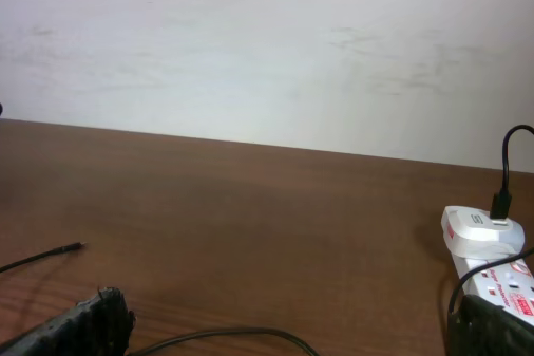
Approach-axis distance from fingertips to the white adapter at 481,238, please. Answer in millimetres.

209 mm

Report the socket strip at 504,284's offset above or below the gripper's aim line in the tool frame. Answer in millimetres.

down by 143 mm

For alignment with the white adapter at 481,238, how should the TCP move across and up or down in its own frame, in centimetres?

right by 18.1 cm, down by 11.6 cm

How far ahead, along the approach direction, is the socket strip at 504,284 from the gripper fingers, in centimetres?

17.3 cm

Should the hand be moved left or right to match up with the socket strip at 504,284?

right

